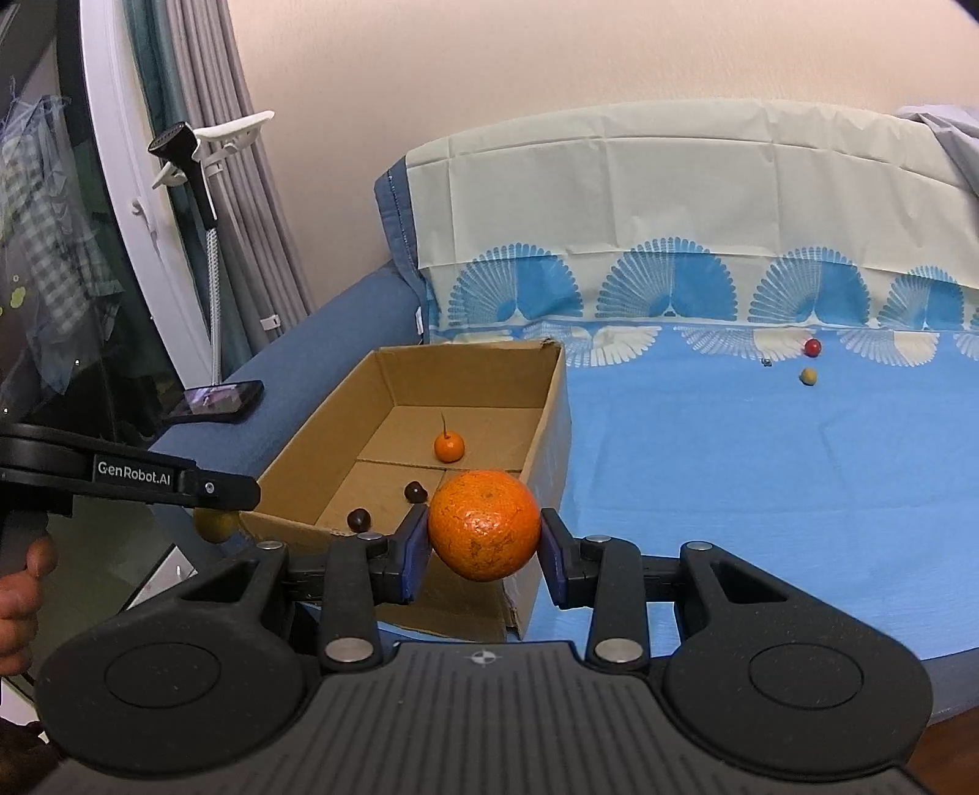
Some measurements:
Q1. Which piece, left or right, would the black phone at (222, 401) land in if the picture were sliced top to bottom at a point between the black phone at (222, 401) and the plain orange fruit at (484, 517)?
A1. left

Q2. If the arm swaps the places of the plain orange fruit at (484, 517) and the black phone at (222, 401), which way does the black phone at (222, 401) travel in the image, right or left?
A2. right

